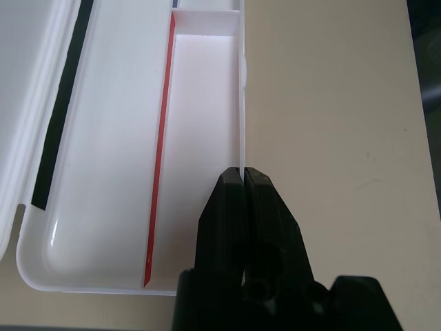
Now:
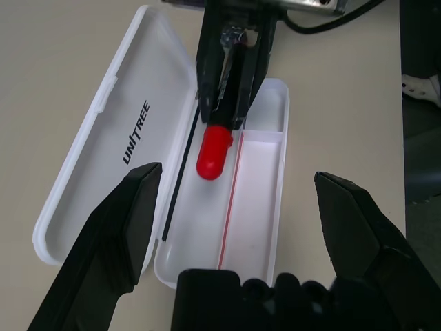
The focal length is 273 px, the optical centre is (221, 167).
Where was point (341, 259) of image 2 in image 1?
on the gripper
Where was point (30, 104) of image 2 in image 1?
out of view
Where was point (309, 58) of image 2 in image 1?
out of view
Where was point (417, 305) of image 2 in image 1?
on the gripper
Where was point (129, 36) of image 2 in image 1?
out of view
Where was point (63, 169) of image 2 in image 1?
out of view
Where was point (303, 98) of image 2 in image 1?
out of view
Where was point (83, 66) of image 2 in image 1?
out of view
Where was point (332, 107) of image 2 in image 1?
out of view
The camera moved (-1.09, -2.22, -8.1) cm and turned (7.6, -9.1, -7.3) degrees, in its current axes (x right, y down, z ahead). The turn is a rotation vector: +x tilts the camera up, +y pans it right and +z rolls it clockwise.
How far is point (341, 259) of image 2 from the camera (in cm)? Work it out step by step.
Match in image 1: it moves with the camera, so can't triangulate
Depth ~ 9.7 cm
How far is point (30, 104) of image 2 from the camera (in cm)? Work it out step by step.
Match in image 1: out of view, so can't triangulate
Depth ~ 33.2 cm
